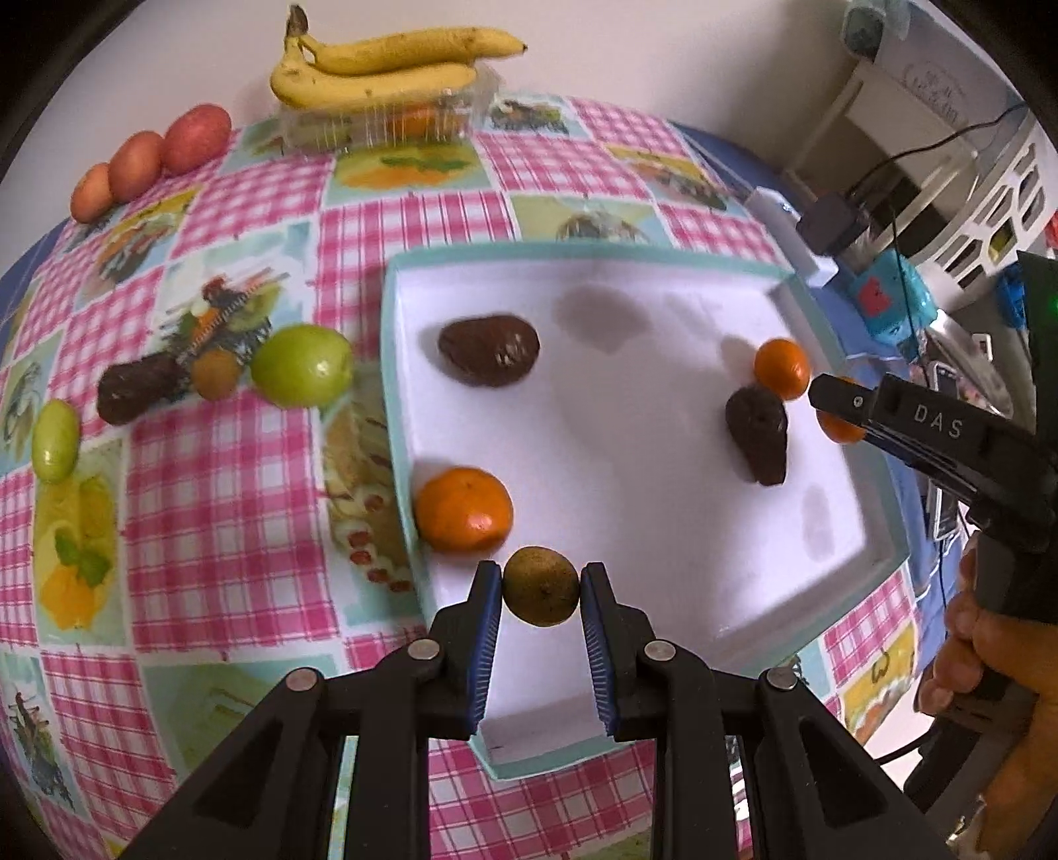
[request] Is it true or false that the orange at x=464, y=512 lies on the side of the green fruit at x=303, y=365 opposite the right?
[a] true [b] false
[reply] b
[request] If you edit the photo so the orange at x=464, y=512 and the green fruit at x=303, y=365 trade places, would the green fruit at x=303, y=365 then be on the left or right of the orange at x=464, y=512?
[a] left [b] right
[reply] b
